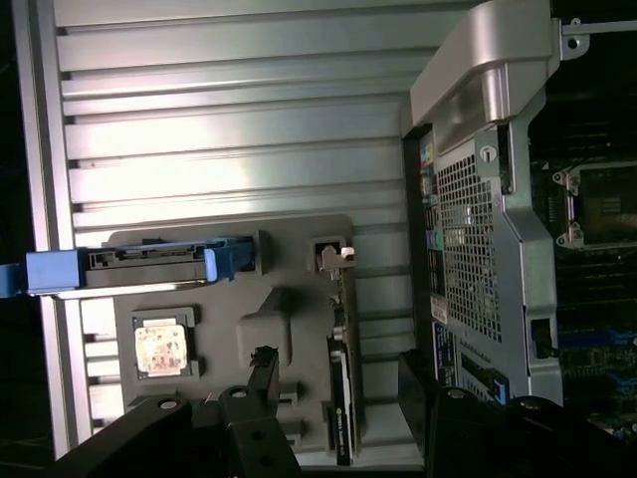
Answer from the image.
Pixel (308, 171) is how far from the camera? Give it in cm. Depth: 35.7 cm.
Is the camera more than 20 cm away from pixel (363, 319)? yes
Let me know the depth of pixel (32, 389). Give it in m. Estimated at 1.179 m.
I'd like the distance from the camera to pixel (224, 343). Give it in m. The camera is 0.353 m from pixel (224, 343).
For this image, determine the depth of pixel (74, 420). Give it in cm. About 36.1 cm.
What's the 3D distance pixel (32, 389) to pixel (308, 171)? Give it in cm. ~129.4 cm
